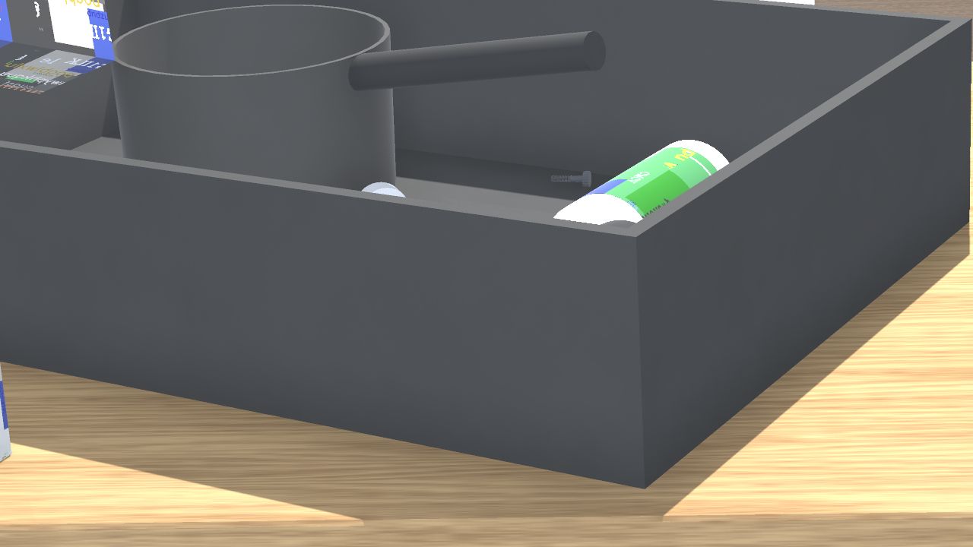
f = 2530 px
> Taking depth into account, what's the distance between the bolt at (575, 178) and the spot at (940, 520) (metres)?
0.50
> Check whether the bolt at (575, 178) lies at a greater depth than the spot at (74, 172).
Yes
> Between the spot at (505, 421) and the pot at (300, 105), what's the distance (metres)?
0.36
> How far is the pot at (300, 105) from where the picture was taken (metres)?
1.46
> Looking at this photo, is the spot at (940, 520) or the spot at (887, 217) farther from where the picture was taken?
spot at (887, 217)
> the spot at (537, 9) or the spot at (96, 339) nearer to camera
spot at (96, 339)
